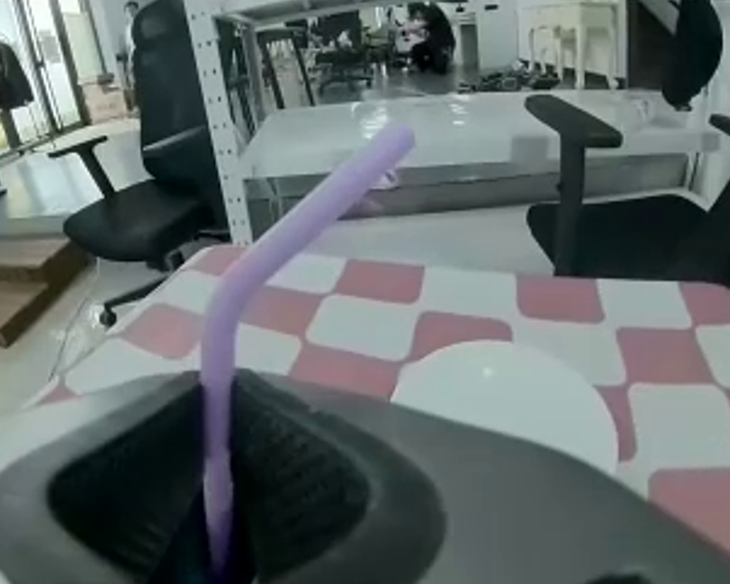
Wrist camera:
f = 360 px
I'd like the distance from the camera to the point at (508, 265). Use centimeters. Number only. 119.9
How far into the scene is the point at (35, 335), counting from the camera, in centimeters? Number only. 111.7
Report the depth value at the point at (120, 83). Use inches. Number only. 153.2
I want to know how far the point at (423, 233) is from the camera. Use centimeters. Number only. 136.2
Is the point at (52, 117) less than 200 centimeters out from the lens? nope
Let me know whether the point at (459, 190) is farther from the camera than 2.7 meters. nope
